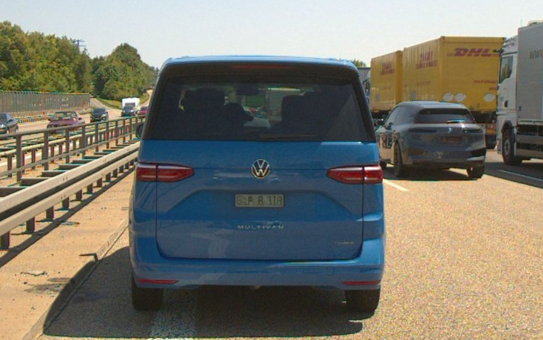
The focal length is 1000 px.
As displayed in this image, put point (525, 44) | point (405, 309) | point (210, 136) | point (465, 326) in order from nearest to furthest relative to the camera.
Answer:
point (210, 136) → point (465, 326) → point (405, 309) → point (525, 44)

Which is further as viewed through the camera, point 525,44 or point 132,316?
point 525,44

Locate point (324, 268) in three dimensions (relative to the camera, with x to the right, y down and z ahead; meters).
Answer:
(0.36, 0.63, 6.81)

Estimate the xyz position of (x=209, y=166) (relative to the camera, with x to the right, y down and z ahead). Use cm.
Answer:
(-42, -2, 685)

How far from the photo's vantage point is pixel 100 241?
10.9m

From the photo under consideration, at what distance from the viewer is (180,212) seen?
6893 mm

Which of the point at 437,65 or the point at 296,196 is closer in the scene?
the point at 296,196

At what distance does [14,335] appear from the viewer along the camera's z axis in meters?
6.34

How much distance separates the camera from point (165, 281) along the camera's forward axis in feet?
22.5

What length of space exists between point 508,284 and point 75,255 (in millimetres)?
4106

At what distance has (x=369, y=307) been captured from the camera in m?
7.18

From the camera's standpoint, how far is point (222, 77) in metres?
6.98

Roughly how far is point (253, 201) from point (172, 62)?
1.08 m

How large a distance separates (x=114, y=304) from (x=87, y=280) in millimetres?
1072

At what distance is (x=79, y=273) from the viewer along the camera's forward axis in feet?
29.1

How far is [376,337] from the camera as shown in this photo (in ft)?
22.5

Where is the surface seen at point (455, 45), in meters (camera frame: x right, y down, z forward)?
(6.96, -4.48, 37.77)

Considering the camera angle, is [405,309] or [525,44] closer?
[405,309]

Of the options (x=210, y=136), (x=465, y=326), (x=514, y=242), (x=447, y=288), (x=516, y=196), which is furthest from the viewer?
(x=516, y=196)

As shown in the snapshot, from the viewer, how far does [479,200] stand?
1736 centimetres

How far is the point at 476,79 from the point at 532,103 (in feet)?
38.8

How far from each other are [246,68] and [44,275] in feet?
9.63

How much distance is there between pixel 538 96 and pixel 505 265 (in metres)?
16.6
